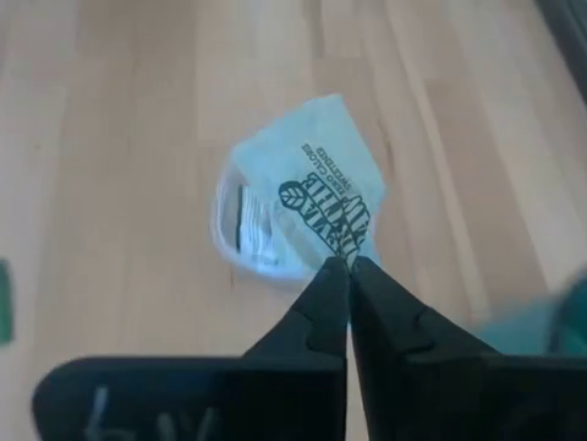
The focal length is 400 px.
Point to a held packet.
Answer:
(303, 201)

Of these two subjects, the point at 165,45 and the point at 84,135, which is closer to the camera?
the point at 84,135

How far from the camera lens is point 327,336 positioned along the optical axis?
2.57 inches

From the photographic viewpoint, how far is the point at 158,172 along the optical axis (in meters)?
0.28

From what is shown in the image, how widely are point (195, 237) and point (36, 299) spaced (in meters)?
0.10

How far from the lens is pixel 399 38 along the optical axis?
357 mm

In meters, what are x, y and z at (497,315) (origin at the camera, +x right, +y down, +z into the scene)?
(0.134, 0.063, 0.259)

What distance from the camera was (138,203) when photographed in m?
0.27

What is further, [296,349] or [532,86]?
[532,86]

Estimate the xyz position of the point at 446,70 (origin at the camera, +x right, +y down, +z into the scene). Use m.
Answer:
(0.136, -0.132, 0.347)

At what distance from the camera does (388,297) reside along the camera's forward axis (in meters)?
0.08

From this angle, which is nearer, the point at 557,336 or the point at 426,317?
the point at 426,317

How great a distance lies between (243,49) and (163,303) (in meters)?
0.22

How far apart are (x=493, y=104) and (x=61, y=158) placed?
341mm

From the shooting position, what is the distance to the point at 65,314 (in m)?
0.23

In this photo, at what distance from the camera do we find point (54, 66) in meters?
0.31

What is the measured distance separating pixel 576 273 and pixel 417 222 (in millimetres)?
119

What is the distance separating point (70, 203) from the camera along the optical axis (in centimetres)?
26.1
